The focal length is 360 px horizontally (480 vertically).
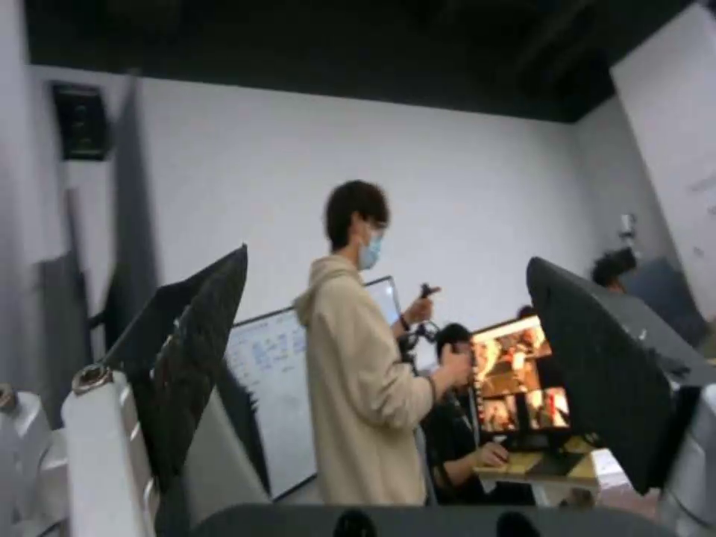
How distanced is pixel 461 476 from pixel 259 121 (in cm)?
259.7

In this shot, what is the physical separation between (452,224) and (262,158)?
193.0 cm

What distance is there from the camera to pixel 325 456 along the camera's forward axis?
120.3 centimetres

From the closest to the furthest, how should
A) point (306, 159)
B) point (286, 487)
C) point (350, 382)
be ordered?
1. point (350, 382)
2. point (286, 487)
3. point (306, 159)

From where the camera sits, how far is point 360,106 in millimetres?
3622

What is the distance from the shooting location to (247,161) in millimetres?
3009

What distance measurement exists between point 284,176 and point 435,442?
2.07 m

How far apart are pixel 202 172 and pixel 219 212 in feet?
0.91

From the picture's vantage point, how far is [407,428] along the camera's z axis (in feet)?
3.61

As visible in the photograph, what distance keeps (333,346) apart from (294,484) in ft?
5.45

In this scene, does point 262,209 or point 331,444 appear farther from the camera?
point 262,209

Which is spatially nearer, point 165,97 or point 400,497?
point 400,497

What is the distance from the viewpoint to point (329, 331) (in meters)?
1.17

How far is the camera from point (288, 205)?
307.3cm

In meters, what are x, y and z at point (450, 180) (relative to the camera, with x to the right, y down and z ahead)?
(0.966, -0.707, 3.790)

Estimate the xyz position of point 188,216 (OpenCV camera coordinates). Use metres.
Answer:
(-1.264, -0.300, 2.687)

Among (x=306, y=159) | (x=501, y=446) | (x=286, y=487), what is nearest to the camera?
(x=501, y=446)

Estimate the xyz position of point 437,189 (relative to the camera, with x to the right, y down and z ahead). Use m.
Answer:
(0.814, -0.621, 3.736)

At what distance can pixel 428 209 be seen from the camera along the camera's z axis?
367.9 centimetres

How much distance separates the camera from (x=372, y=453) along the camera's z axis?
114.4cm

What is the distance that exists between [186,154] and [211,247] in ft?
1.97

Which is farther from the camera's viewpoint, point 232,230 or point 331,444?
point 232,230

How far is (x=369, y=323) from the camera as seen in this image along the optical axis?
115.0 cm
